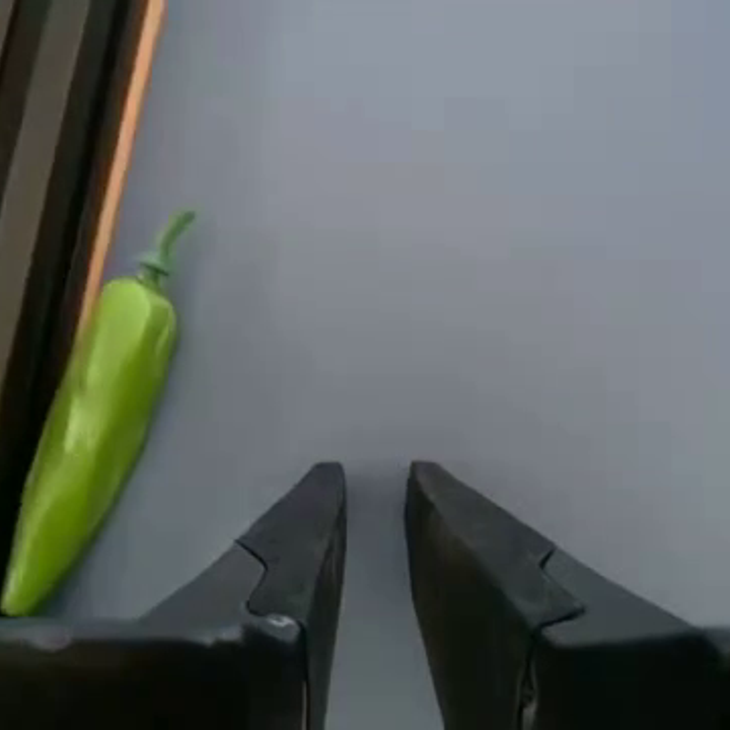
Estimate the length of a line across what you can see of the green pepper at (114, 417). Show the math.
Physical size ≈ 1.4 cm
Edges: (56, 397), (146, 429)
Size in pixels = √((146 - 56)² + (429 - 397)²) = 96 px
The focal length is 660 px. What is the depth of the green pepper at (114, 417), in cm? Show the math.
Distance = focal length · physical size / size in pixels = 660 · 1.4 / 96 = 9.6 cm
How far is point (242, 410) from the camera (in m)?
0.108
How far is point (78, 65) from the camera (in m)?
0.107
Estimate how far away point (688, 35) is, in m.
0.114
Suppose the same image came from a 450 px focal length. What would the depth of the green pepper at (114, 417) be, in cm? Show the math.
Distance = focal length · physical size / size in pixels = 450 · 1.4 / 96 = 6.6 cm
